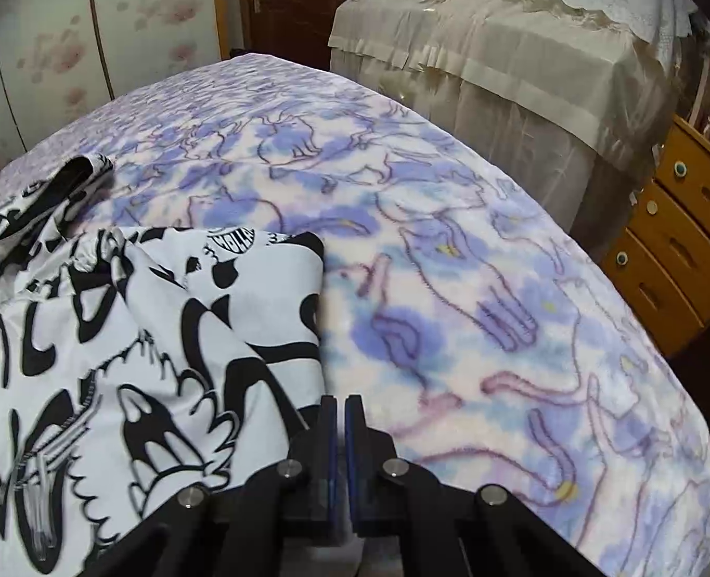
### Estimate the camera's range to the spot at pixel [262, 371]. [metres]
It's roughly 0.118 metres from the lens.

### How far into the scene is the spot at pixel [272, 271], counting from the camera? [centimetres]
16.9 centimetres from the camera.

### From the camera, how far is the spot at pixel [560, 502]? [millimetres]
Its depth is about 101 millimetres.

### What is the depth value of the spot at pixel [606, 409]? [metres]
Its depth is about 0.129 metres.

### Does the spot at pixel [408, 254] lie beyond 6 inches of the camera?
yes

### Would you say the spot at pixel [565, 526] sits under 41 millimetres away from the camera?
no

